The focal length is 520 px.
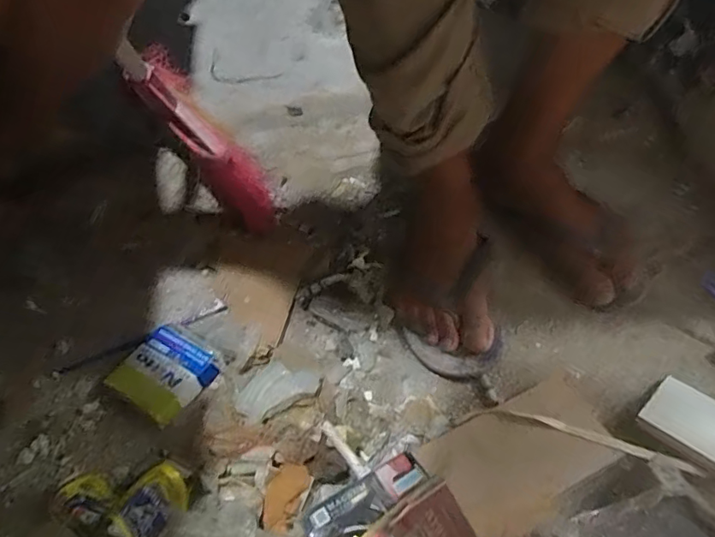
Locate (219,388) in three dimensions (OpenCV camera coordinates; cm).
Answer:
(-13.4, 11.6, 50.8)

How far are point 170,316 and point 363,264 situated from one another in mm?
220

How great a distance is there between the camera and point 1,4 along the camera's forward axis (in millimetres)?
311

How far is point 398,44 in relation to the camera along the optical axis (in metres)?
0.45

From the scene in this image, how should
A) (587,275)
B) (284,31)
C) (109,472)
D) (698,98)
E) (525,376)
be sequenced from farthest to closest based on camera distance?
(284,31) > (698,98) > (587,275) > (525,376) > (109,472)

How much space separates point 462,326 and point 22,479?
415 mm

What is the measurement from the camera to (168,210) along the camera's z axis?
2.212 feet

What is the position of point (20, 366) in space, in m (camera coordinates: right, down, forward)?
(-0.341, 0.099, 0.522)

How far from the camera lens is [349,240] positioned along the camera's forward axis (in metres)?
0.63

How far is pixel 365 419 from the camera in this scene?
0.47 m

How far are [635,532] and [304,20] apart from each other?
37.38 inches

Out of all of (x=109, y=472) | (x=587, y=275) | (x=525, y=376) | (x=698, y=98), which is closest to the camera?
(x=109, y=472)

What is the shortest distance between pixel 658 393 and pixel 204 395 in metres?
0.41

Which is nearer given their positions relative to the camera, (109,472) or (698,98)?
(109,472)

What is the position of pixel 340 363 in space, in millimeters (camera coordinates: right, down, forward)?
(-17, 93, 518)

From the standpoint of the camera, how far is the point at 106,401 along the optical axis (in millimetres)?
501

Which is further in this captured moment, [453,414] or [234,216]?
[234,216]

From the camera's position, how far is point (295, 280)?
58.6 cm

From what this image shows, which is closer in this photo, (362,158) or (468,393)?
(468,393)

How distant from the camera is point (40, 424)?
48.5 centimetres

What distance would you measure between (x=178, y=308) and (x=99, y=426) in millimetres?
141

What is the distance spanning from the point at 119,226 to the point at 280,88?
1.122 feet

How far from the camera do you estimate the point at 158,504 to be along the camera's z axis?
1.340 feet
